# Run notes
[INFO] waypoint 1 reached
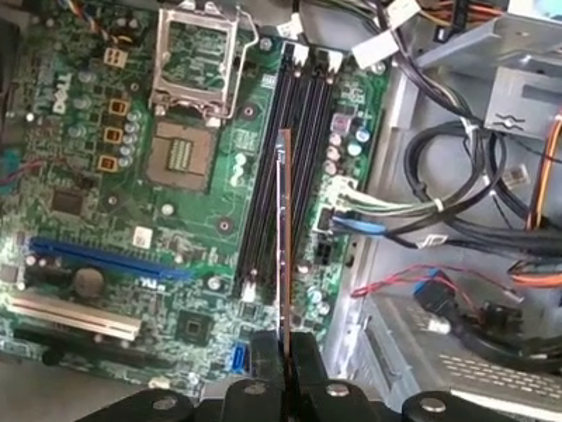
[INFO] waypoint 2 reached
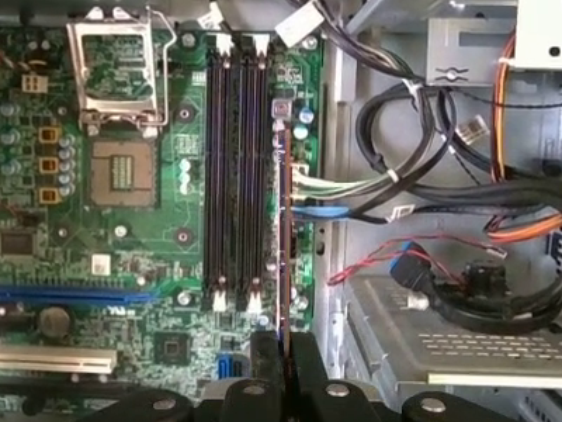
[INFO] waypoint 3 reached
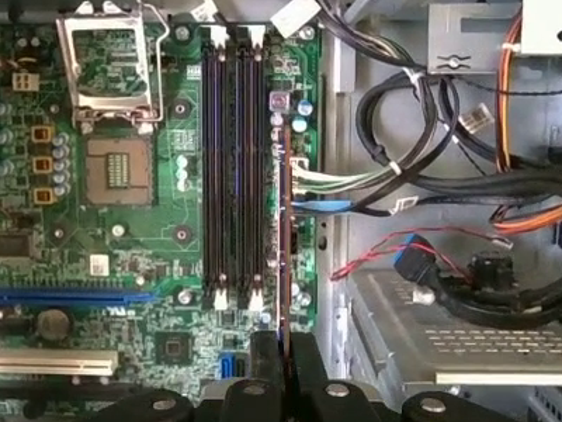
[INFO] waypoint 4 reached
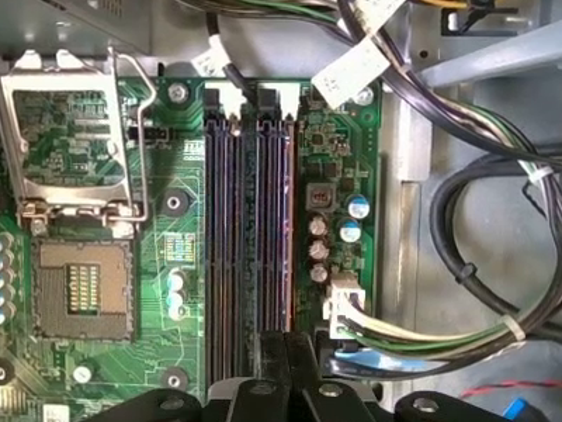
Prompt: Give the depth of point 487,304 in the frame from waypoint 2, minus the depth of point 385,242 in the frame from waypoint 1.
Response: -0.098 m

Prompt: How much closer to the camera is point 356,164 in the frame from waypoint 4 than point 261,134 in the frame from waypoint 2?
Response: 0.104 m

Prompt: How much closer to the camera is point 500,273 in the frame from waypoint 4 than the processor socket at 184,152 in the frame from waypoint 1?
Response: 0.110 m

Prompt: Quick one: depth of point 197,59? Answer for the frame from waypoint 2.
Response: Approx. 0.323 m

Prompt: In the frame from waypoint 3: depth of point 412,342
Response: Approx. 0.246 m

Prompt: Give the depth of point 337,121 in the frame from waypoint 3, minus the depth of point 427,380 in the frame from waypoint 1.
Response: 0.084 m

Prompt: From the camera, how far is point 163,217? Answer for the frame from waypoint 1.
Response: Approx. 0.358 m

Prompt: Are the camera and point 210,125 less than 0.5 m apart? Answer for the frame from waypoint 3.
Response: Yes

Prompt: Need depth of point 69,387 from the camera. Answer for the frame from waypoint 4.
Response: Approx. 0.234 m

